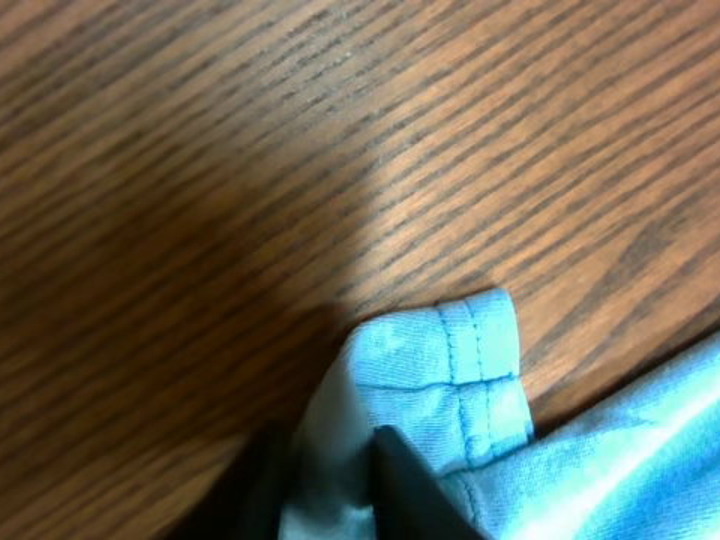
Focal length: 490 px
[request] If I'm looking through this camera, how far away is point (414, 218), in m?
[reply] Roughly 0.101 m
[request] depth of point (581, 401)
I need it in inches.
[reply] Roughly 4.6 in
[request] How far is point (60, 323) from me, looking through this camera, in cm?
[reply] Roughly 9.2 cm
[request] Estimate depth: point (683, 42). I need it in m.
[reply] Roughly 0.104 m
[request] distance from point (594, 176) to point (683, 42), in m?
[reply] Roughly 0.032 m
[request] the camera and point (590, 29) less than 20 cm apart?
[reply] Yep
